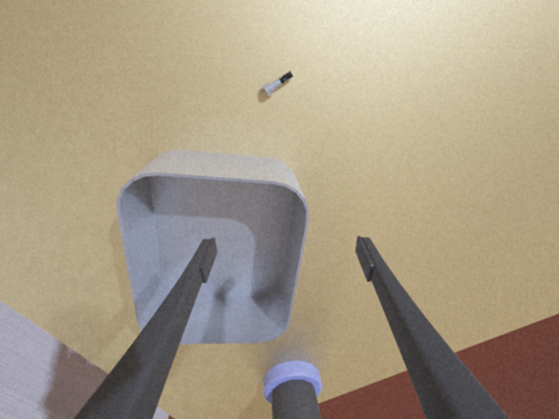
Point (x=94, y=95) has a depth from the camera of 8 in.
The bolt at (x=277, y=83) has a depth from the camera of 8 in.
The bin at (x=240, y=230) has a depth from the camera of 11 in.
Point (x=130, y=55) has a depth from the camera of 8 in.
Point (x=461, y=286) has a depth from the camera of 14 in.
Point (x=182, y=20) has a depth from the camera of 7 in.
